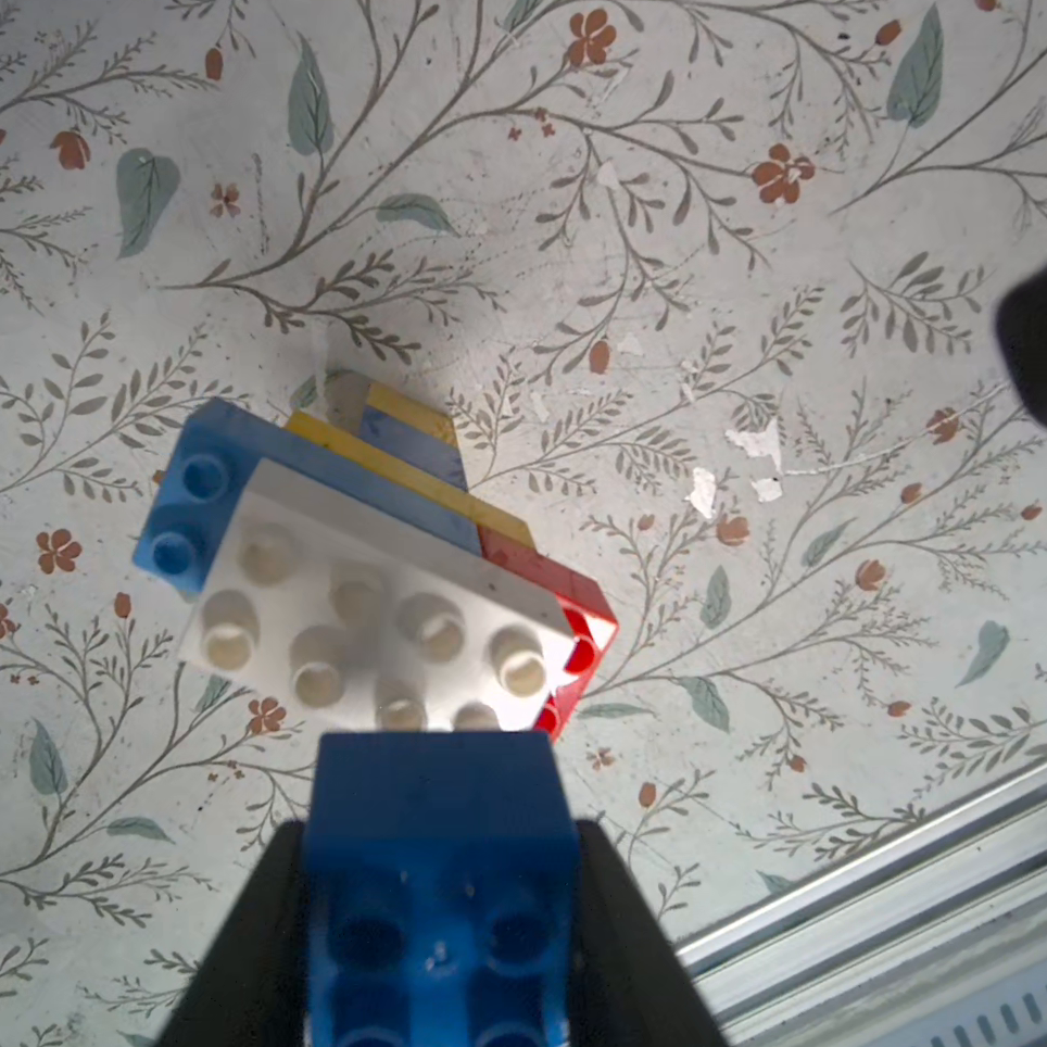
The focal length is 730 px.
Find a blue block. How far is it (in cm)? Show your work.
Location: (443, 835)
Endpoints: (310, 909), (574, 907)
Apparent span = sqrt((574 - 310)**2 + (909 - 907)**2) = 264 px
Physical span ~ 2.9 cm
Depth = focal length * physical span / apparent span = 730 * 2.9 / 264 = 8.0 cm
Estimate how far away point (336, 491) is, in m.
0.130
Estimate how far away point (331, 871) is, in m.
0.078
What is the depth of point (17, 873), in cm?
29.8
